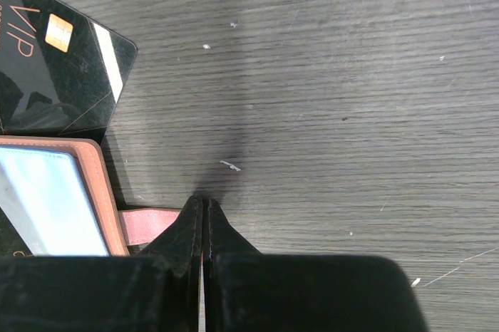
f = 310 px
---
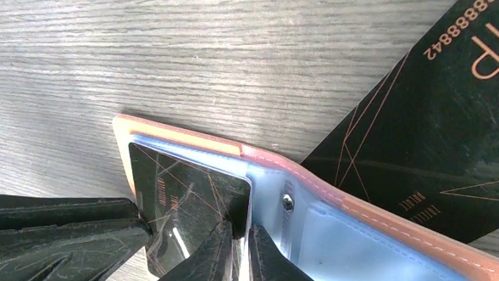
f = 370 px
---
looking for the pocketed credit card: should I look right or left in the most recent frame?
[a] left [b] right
[b]
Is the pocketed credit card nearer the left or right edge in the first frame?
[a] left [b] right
[a]
